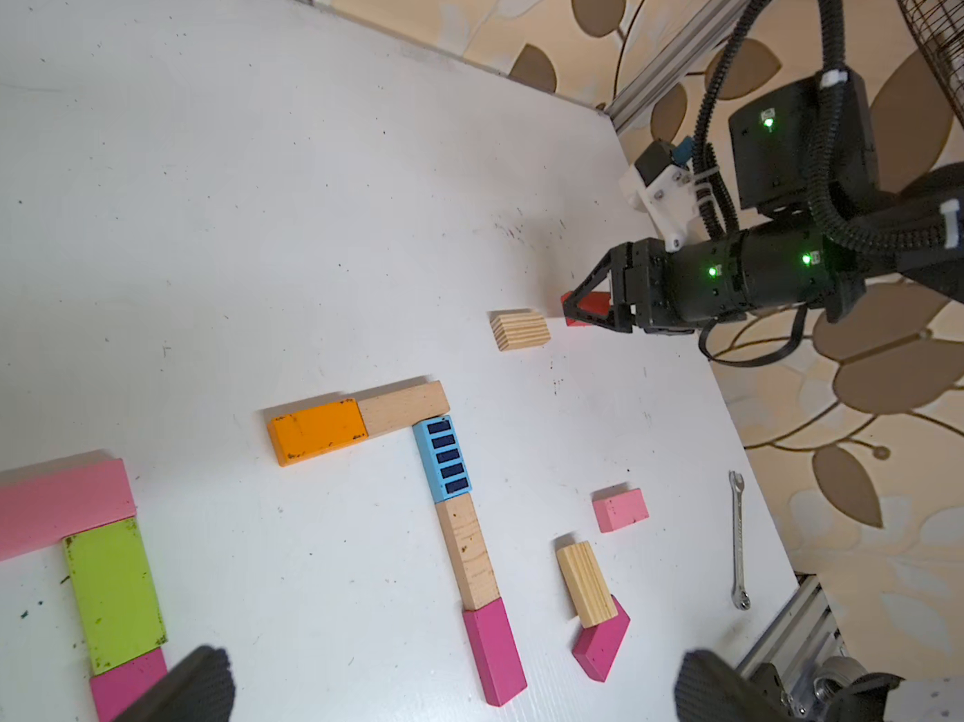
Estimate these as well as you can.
the lime green block at (114, 593) horizontal side vs hand - Left
estimated depth of the lime green block at (114, 593) - 21.7 centimeters
estimated depth of the orange block at (315, 429) - 29.6 centimeters
the orange block at (315, 429) left/right of gripper - Left
